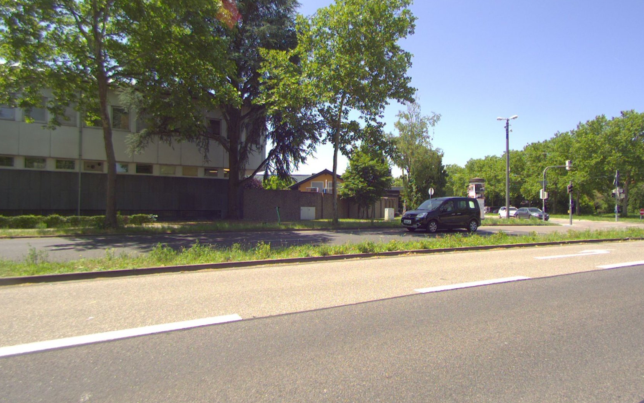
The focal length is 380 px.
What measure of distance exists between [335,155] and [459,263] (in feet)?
41.7

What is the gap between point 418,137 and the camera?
146ft

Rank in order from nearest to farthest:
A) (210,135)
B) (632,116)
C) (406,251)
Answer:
1. (406,251)
2. (210,135)
3. (632,116)

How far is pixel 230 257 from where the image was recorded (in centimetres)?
880

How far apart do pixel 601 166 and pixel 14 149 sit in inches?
2837

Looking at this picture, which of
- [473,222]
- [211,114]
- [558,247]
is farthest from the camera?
[211,114]

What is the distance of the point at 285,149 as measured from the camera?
25475 millimetres

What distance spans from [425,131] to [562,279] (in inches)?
1441

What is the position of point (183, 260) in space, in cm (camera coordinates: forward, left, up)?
(801, 297, -121)

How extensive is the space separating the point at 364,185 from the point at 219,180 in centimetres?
1305

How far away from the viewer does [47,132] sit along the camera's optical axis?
2216cm

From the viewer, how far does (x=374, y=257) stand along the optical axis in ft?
31.6

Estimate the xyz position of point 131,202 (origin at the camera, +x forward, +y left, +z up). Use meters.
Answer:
(24.91, 12.72, -0.09)

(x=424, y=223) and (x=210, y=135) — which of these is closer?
(x=424, y=223)

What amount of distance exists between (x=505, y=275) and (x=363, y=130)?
14.8 m

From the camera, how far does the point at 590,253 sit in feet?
36.4

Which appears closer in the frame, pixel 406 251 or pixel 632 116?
pixel 406 251

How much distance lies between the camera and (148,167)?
84.9 ft

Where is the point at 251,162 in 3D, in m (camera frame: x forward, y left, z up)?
(28.67, 5.41, 2.86)

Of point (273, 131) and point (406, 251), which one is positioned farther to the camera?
point (273, 131)

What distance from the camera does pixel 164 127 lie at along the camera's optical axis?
21.6 metres

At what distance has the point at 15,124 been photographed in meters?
21.4

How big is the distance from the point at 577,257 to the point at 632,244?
5392 mm
